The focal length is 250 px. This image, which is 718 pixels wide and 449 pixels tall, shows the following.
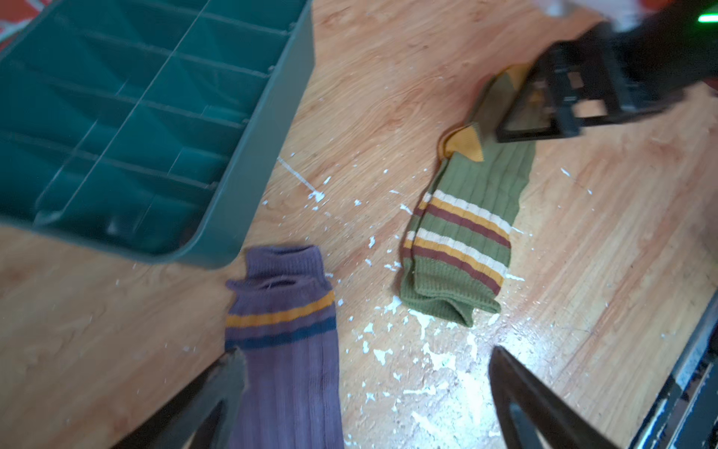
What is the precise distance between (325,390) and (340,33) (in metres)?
0.419

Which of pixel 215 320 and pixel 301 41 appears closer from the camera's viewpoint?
pixel 215 320

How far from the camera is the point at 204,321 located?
232 millimetres

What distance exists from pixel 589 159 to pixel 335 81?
338 mm

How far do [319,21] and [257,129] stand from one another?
0.258 metres

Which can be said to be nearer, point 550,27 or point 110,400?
point 110,400

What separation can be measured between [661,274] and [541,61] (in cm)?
25.7

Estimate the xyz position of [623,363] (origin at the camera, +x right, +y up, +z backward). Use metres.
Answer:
(0.243, -0.129, -0.235)

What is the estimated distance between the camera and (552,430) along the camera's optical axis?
0.207 ft

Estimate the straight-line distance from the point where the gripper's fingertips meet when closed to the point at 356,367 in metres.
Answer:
0.151

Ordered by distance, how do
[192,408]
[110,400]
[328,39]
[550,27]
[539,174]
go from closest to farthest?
[192,408] → [110,400] → [539,174] → [328,39] → [550,27]

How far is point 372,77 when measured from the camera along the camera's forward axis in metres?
0.344

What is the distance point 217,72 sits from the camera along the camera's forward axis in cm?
25.4

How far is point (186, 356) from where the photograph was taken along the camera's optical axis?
0.729ft

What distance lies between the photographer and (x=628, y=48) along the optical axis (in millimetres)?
181

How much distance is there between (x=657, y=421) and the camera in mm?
223

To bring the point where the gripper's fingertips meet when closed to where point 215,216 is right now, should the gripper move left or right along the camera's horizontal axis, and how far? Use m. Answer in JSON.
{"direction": "left", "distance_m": 0.110}

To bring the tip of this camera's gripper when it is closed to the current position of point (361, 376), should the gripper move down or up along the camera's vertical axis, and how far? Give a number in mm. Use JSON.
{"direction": "down", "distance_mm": 82}

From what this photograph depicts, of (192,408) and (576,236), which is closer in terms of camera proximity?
(192,408)

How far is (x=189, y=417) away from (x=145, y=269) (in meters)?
0.245

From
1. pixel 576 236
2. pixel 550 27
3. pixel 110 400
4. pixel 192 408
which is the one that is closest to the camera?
pixel 192 408

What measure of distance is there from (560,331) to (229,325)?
0.311m

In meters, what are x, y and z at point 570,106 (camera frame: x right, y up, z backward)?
(0.154, 0.077, -0.188)

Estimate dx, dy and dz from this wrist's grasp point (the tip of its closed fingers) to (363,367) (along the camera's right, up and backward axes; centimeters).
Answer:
(0.0, -7.5, -13.1)

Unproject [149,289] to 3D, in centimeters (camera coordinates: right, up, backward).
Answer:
(-20.5, -6.4, -23.9)

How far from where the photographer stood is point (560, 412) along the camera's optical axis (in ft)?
0.209

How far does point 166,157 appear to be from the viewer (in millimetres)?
270
